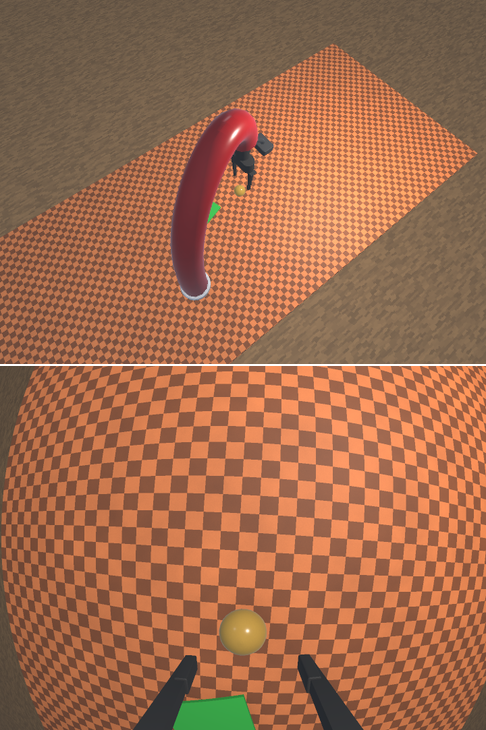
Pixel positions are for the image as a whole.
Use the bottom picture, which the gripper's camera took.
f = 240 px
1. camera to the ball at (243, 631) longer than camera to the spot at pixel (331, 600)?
No.
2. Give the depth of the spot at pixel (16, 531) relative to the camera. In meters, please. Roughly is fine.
0.22 meters.
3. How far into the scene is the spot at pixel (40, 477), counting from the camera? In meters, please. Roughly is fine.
0.22 meters.
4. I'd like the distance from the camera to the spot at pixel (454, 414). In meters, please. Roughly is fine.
0.19 meters.
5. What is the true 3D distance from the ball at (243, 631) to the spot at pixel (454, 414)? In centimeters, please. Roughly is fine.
35 centimeters.
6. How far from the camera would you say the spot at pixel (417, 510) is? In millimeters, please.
201 millimeters.
